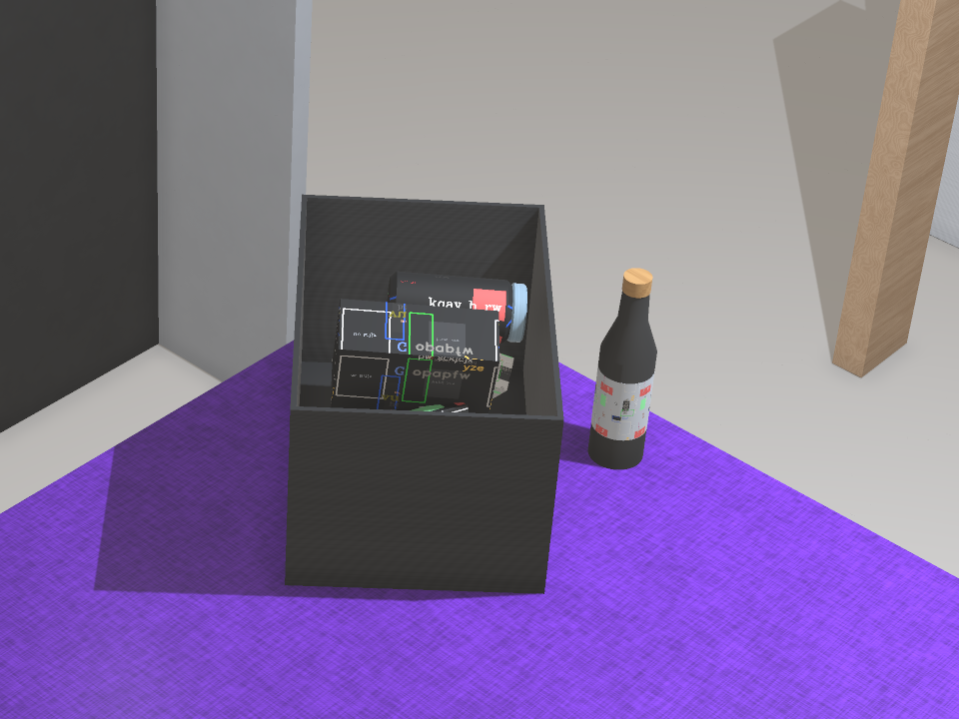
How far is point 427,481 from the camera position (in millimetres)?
2409

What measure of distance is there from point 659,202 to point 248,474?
7.259ft

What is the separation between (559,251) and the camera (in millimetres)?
4551

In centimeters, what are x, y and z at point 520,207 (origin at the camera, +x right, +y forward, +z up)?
(4.4, 267.0, 16.3)

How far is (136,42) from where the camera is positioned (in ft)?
12.63

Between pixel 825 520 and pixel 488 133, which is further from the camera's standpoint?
pixel 488 133

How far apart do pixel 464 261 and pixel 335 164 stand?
2.06m

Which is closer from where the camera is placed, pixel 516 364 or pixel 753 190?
pixel 516 364

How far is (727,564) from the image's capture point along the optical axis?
2.55 metres

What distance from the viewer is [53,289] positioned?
12.960 feet

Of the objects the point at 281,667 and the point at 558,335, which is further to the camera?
the point at 558,335

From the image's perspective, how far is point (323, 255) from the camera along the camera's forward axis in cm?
269.9

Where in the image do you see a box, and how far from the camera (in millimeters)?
(414, 356), 2448 millimeters

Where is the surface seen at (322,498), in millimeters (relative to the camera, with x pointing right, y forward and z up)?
(-153, 2417, -135)

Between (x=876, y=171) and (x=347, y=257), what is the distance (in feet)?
5.25

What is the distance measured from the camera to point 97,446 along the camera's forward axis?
4.00 metres

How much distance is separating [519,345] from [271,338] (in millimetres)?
1295

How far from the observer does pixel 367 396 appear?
249.5cm
